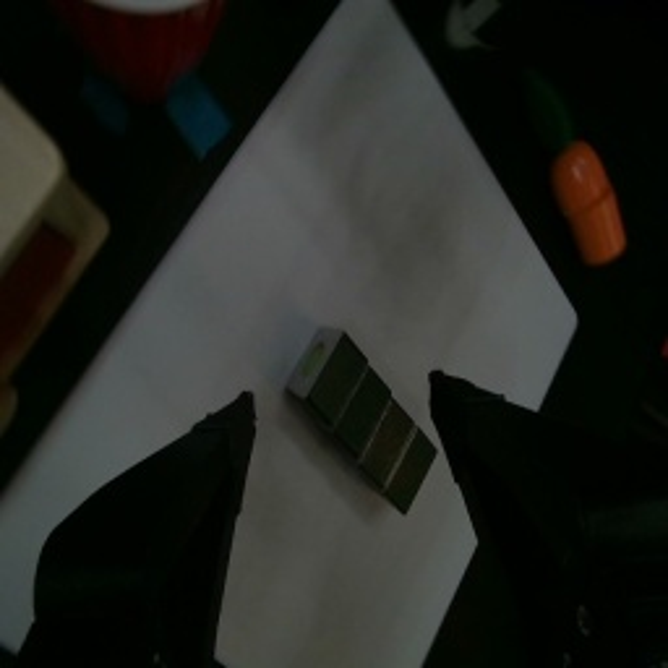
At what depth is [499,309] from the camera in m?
0.308

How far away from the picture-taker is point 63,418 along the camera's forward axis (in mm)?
212

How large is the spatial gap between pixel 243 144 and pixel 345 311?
97mm

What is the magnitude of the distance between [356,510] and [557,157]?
24.6 cm

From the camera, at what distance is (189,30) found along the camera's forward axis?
15.2 cm

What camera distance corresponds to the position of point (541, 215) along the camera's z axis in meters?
0.320

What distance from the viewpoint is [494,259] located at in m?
0.304

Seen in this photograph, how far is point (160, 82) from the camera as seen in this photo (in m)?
0.179

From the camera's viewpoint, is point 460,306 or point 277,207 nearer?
point 277,207

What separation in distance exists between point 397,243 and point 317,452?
0.382 ft

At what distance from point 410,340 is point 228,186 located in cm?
14.0

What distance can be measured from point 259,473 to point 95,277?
4.85 inches

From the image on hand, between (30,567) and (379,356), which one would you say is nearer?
(30,567)

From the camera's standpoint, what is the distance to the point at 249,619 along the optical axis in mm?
250

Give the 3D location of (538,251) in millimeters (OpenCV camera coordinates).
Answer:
(159, -50, 318)

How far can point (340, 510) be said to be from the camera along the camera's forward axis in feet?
0.884

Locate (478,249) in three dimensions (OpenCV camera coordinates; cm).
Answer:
(10.5, -4.8, 29.8)

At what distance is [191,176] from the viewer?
0.230 m

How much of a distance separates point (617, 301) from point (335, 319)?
0.265m

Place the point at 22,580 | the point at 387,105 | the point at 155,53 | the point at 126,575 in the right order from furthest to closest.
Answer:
the point at 387,105
the point at 22,580
the point at 155,53
the point at 126,575

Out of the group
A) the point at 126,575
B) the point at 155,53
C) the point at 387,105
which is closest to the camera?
the point at 126,575

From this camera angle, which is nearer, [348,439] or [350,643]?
[348,439]

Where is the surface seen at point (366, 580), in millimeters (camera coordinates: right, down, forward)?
(22, 125, 279)
